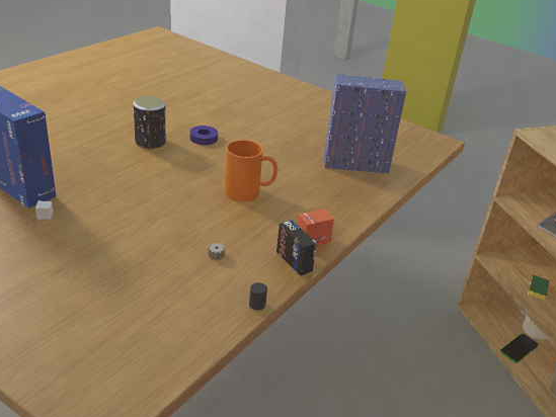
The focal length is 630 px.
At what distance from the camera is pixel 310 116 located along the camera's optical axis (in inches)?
70.77

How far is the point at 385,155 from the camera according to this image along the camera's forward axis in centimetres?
154.2

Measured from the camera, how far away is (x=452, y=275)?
2.658 metres

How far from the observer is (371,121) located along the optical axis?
1.492m

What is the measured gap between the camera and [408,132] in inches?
69.91

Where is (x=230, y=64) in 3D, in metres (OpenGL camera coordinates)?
(-0.152, 0.466, -2.062)

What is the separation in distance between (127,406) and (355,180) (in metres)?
0.802

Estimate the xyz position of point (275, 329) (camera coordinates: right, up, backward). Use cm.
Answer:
(-0.6, -44.3, -231.6)

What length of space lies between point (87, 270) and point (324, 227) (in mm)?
459

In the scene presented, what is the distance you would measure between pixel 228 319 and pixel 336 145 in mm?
593

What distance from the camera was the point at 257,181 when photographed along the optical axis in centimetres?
140.2

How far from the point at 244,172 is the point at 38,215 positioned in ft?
1.378

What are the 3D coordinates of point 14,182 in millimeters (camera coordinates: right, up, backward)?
(-531, 52, -1317)

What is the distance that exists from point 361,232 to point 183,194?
0.399 m

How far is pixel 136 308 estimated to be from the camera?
1.111m

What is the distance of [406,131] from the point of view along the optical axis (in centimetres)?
178.0

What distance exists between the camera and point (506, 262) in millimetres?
2309
